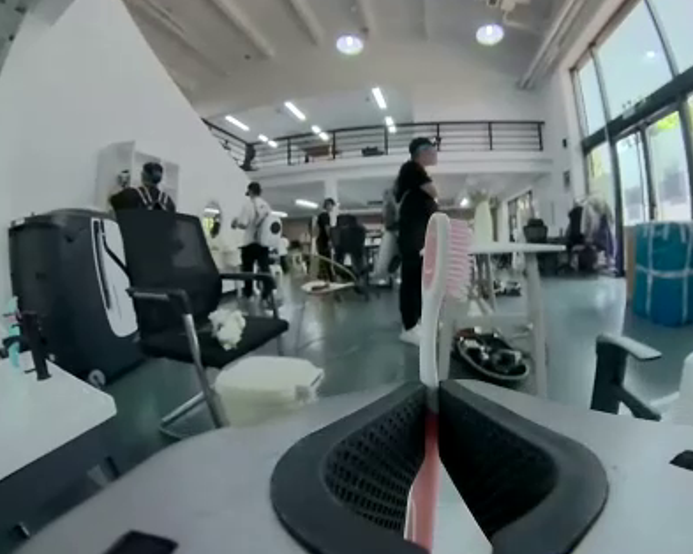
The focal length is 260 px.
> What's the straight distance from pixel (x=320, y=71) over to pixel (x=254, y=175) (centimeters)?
288.7
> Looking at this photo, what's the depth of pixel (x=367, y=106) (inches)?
226.3
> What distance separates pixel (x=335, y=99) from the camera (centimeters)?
580.9
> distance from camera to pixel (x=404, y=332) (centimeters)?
195.9
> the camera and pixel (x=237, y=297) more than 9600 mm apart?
No.
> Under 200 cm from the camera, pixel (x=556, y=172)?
No.
